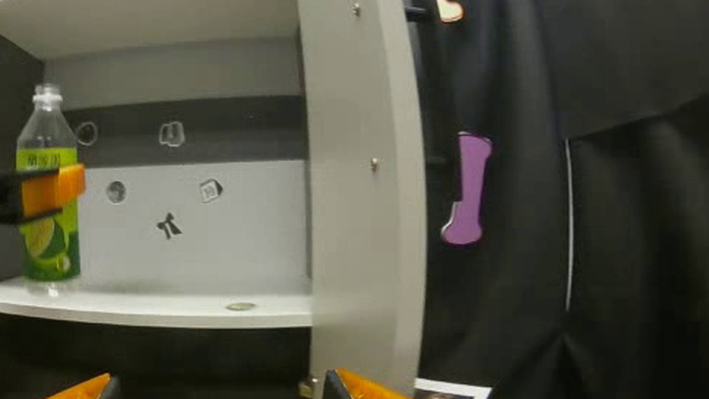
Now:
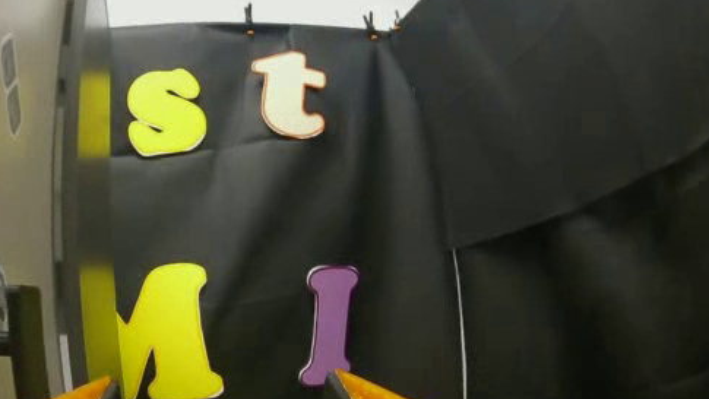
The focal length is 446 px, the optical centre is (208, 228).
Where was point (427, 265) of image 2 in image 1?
[546, 146]
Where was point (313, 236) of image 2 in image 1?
[458, 109]
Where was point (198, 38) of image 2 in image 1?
out of view
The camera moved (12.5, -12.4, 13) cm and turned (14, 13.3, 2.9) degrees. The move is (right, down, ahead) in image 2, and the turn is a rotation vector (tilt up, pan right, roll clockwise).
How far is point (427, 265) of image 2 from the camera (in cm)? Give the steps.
In image 1: (546, 146)
Lens distortion: too large to triangulate
Depth by eye ≈ 84.4 cm
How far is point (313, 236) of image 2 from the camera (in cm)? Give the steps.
In image 1: (458, 109)
Lens distortion: too large to triangulate
Depth by eye ≈ 84.7 cm
